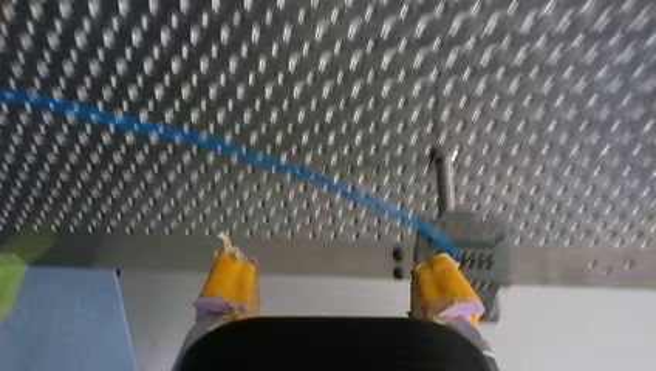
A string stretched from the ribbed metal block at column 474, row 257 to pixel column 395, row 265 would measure 8.4 inches.
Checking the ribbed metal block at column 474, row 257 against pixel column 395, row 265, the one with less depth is the ribbed metal block at column 474, row 257.
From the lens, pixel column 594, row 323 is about 33.1 inches away.
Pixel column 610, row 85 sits 11.3 inches from the camera.
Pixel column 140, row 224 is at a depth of 17.5 inches.
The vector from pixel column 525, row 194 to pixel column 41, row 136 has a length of 15.2 inches.
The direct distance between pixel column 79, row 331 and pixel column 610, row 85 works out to 27.0 inches.
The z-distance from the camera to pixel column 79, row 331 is 25.7 inches.
